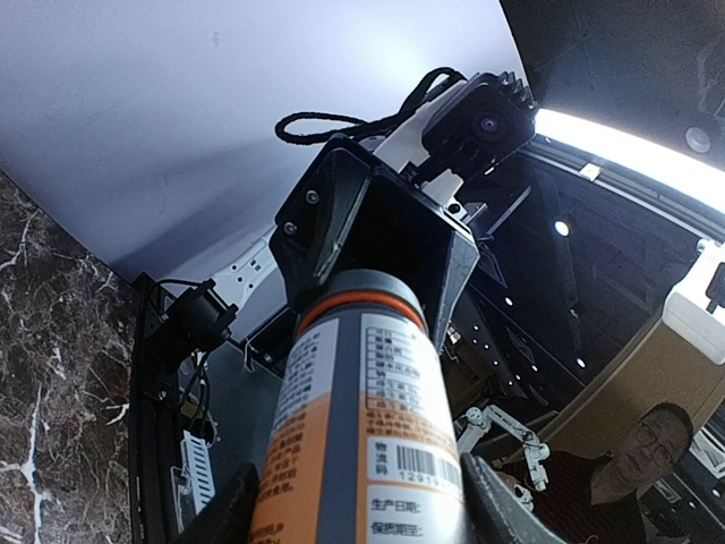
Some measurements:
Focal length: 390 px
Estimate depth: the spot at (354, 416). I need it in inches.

Roughly 3.2 in.

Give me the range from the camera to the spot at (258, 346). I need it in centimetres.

Roughly 87.0 cm.

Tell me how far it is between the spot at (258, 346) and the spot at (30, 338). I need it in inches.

Roughly 22.6 in.

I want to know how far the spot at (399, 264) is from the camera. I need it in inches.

Roughly 8.3 in.

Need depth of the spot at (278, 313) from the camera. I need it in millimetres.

Roughly 864 mm.

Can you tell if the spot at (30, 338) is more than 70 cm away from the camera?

No.

